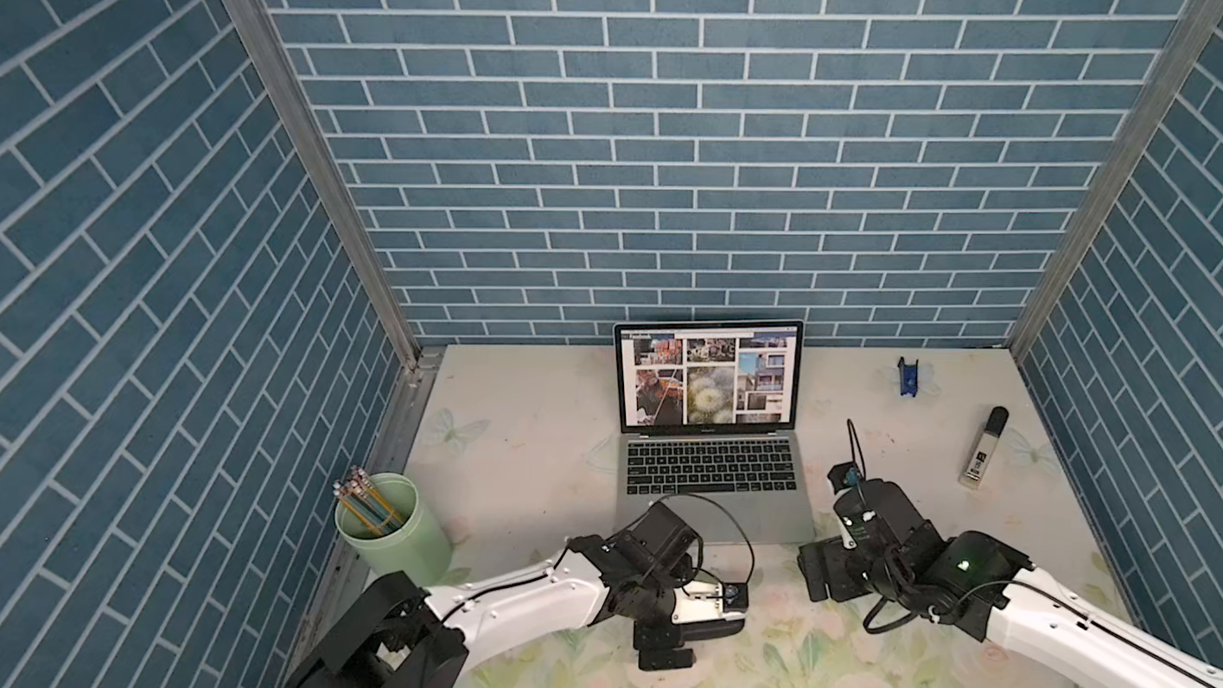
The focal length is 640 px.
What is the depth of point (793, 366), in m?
1.040
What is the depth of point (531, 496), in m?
1.004
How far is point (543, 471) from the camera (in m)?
1.030
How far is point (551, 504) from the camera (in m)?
1.008
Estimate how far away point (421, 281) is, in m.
1.145
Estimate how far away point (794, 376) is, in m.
1.050
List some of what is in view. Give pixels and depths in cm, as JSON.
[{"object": "blue binder clip", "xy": [908, 369], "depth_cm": 118.1}]
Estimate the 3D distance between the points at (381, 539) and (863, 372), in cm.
85.4
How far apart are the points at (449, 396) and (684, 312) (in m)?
0.459
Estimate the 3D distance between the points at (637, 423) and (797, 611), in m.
0.399
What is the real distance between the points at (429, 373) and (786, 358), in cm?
68.6
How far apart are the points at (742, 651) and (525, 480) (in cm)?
43.4
